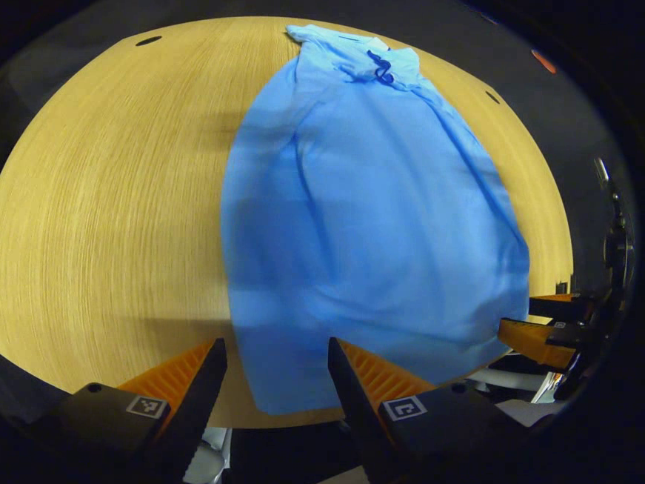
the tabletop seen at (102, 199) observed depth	0.129 m.
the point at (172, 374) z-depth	0.081 m.
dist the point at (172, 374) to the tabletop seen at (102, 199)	0.167 m.
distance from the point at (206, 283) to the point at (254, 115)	0.169 m.
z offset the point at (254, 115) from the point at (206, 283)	0.035 m.
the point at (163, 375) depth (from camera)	0.078 m.
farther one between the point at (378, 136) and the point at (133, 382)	The point at (378, 136).
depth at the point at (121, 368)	0.107 m.
